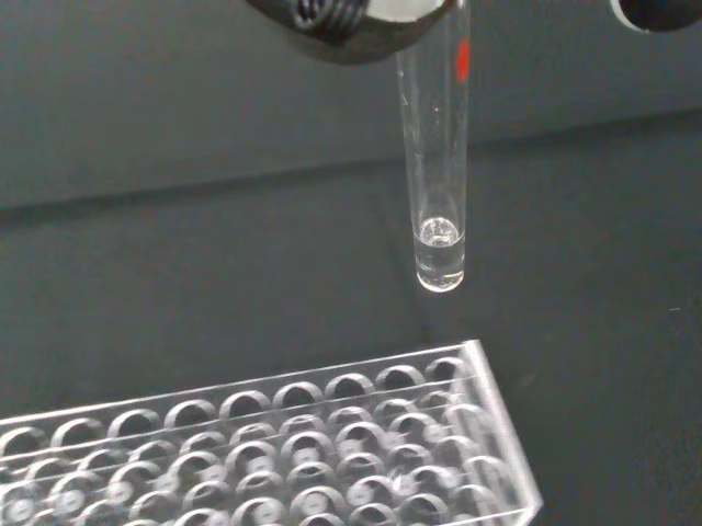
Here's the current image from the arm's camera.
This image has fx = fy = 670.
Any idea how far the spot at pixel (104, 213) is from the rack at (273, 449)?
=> 21.7 centimeters
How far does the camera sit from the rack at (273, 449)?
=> 35.1 centimeters
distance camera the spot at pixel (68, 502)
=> 33.1 centimeters
